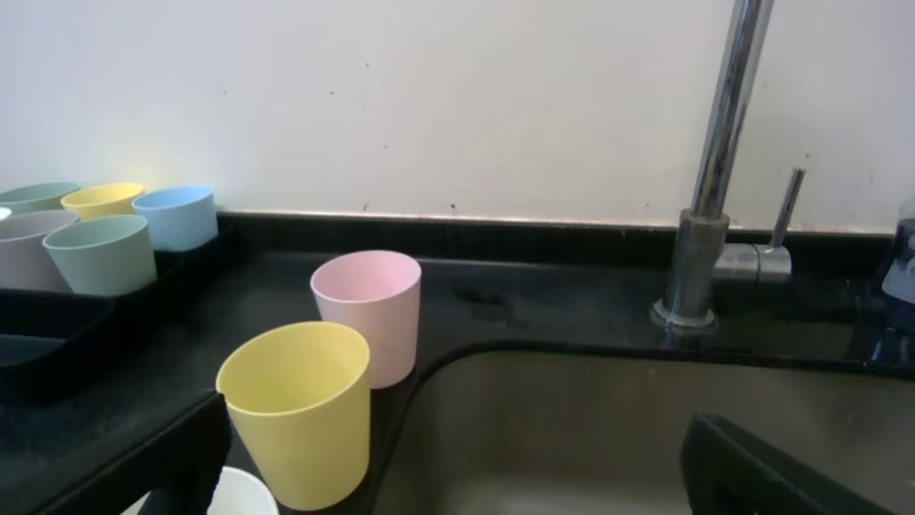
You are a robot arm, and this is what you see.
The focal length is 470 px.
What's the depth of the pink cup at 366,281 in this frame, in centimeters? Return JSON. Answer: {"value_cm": 35.3}
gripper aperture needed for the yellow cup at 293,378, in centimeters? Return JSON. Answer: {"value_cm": 6.7}
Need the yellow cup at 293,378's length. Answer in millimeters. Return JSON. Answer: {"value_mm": 98}
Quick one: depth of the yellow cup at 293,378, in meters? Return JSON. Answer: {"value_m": 0.274}
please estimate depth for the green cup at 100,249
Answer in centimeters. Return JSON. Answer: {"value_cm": 38.1}
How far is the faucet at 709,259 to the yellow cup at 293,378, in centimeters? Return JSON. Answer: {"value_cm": 32.0}
